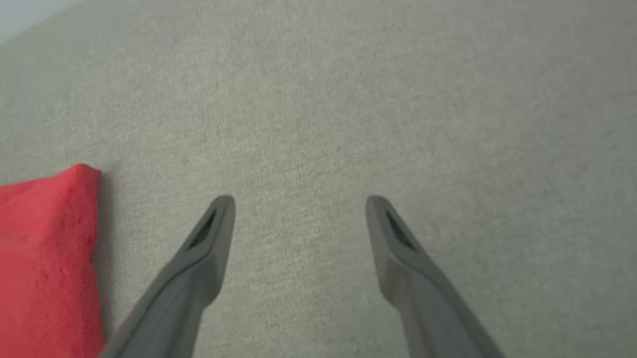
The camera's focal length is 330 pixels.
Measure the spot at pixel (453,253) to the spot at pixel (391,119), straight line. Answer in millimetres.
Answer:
87 millimetres.
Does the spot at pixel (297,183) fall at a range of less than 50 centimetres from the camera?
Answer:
Yep.
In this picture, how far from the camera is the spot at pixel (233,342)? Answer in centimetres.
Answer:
18.5 centimetres.
